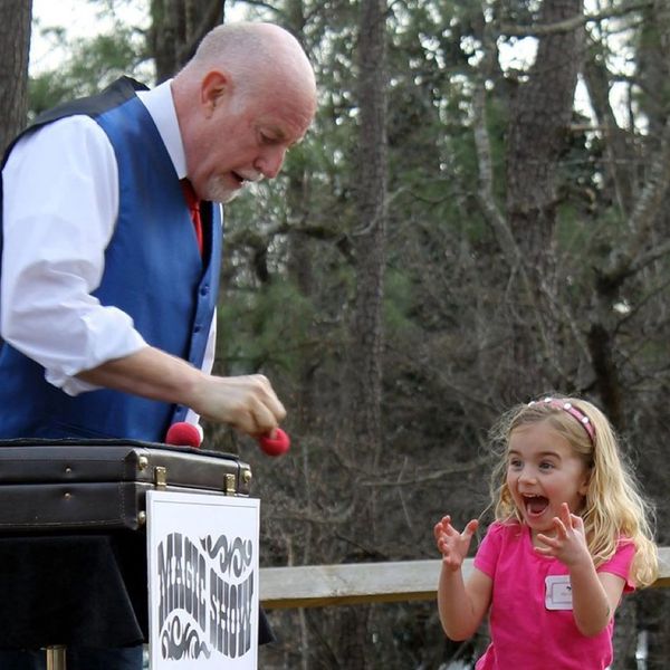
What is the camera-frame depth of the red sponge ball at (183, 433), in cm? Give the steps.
Edges: (165, 436), (202, 436)
Real span parallel to the image plane ≈ 5.9 cm
Span in pixels = 202 - 165 = 37 px
Focal length ≈ 2700 px
Depth = focal length * real span / span in pixels = 2700 * 5.9 / 37 = 430.5 cm
